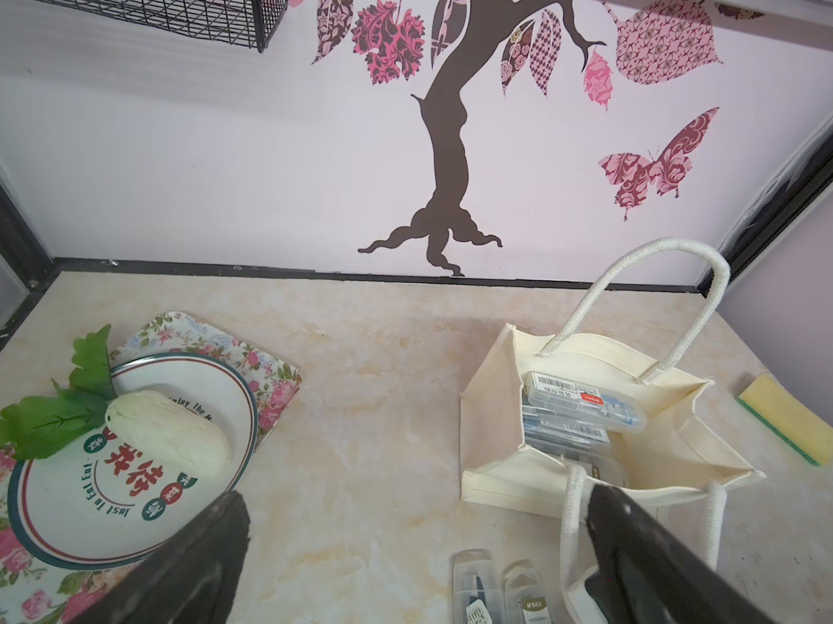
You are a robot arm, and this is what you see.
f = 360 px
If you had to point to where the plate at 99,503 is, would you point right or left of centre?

left

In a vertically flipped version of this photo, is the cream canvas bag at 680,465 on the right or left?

right

